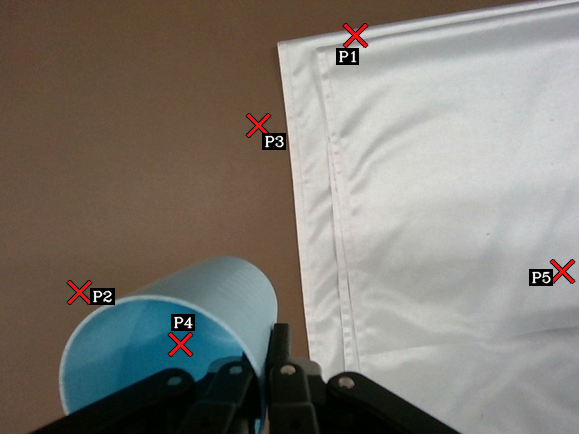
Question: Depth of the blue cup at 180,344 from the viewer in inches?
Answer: 7.5 in

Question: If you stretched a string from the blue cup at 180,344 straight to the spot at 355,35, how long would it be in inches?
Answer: 14.4 in

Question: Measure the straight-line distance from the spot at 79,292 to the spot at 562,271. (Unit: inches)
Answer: 22.7 in

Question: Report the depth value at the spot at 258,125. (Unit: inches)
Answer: 16.2 in

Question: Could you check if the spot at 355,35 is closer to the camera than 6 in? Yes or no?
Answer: no

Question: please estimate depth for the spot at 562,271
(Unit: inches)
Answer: 15.3 in

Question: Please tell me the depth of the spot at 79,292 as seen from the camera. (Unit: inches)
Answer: 17.3 in

